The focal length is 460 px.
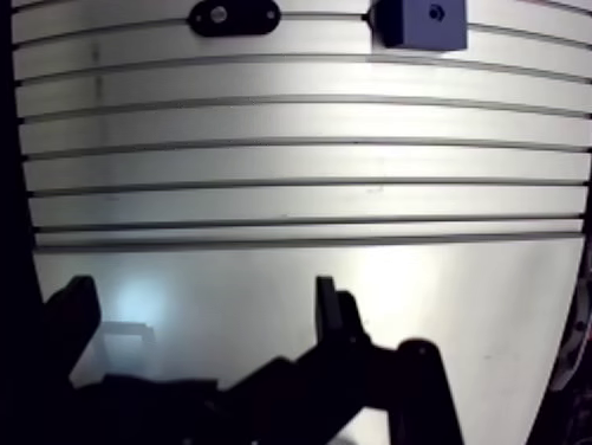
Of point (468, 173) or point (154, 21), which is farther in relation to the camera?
point (468, 173)

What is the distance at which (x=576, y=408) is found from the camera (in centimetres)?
180.7

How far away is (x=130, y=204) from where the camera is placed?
0.54 meters

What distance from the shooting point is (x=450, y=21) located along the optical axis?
0.43 m

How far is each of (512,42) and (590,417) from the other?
2115 mm

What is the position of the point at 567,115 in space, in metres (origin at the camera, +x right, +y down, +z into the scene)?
(0.383, -0.152, 0.542)

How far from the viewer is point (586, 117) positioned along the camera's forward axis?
542 millimetres

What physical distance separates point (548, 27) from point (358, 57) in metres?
0.27

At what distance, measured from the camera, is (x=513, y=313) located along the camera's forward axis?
0.61 meters

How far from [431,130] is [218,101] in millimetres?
263

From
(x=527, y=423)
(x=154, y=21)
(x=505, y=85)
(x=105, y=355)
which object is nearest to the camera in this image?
(x=154, y=21)

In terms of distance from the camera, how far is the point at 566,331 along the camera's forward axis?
2.118 ft

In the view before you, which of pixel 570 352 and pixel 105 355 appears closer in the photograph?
pixel 105 355

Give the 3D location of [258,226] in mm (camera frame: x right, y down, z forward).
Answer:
(-47, 5, 564)

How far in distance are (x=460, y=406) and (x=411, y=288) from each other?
0.821 feet

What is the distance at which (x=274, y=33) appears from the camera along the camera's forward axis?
0.49m

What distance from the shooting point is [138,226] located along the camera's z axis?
1.823ft

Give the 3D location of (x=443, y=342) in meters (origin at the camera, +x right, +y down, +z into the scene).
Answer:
(0.216, 0.173, 0.620)

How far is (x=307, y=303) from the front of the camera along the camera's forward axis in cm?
58.3

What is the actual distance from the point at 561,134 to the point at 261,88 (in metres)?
0.41

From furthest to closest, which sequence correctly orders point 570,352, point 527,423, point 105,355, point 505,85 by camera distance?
1. point 527,423
2. point 570,352
3. point 105,355
4. point 505,85

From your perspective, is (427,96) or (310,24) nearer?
(310,24)

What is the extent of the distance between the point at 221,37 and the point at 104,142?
7.55 inches
